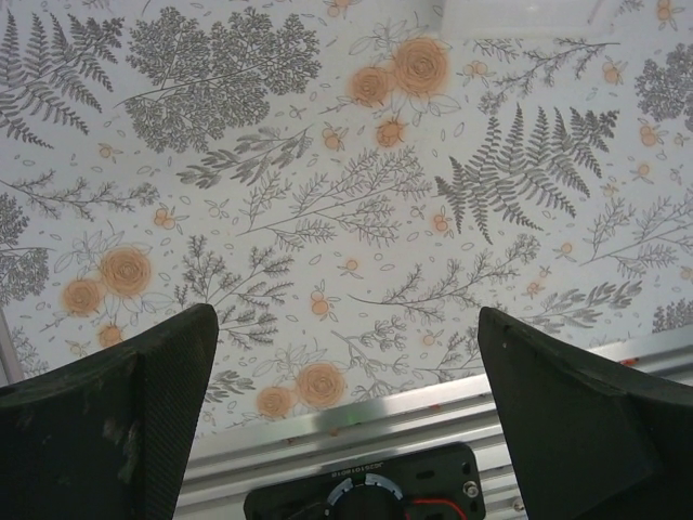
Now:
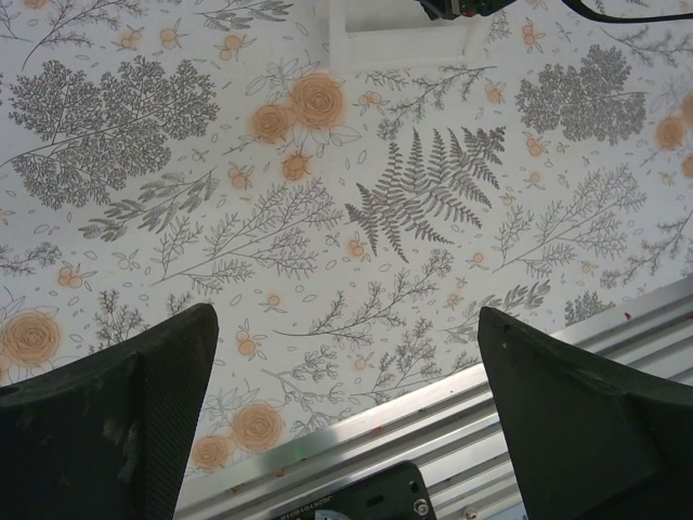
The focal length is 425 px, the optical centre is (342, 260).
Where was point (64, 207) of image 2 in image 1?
[166, 151]
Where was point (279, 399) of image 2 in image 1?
[345, 362]
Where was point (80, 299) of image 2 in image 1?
[172, 240]
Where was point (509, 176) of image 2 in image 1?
[614, 165]
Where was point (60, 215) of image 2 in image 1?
[161, 158]
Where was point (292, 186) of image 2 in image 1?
[384, 153]
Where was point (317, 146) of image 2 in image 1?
[414, 114]
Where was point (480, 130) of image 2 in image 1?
[590, 112]
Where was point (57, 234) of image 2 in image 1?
[158, 176]
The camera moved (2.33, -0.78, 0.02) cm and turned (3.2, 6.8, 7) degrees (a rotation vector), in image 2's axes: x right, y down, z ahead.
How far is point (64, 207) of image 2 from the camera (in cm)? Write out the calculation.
Same point in image 1: (166, 151)
Lens distortion: small
With the camera's turn undone = (166, 151) rotated by (-3.2, -6.8, -7) degrees = (95, 197)
Parallax in x = 95 - 64 = 31 px
Pixels from centre = 95 - 342 = -247 px
Depth = (focal length * move right - pixels from centre * move ahead) / parallax = (425 * 2.33 - (-247) * 0.02) / 31 = (990.25 - (-4.94)) / 31 = 995.19 / 31 = 32.1 cm
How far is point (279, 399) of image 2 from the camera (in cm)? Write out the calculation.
Same point in image 1: (345, 362)
Lens distortion: small
With the camera's turn undone = (345, 362) rotated by (-3.2, -6.8, -7) degrees = (308, 390)
Parallax in x = 308 - 279 = 29 px
Pixels from centre = 308 - 342 = -34 px
Depth = (focal length * move right - pixels from centre * move ahead) / parallax = (425 * 2.33 - (-34) * 0.02) / 29 = (990.25 - (-0.68)) / 29 = 990.93 / 29 = 34.2 cm
